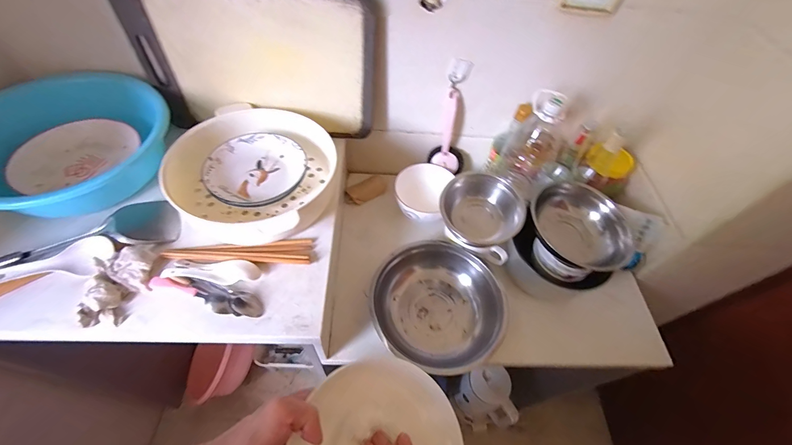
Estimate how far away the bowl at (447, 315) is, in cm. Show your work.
Edges: (370, 306), (506, 306)
Physical span ≈ 26.9 cm
Apparent span = 506 - 370 = 136 px
Focal length ≈ 340 px
Distance from the camera = focal length × physical span / apparent span = 340 × 26.9 / 136 = 67.2 cm
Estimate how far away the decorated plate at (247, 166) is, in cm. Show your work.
Edges: (202, 169), (307, 168)
Physical span ≈ 19.9 cm
Apparent span = √((307 - 202)² + (169 - 168)²) = 105 px
Distance from the camera = focal length × physical span / apparent span = 340 × 19.9 / 105 = 64.4 cm
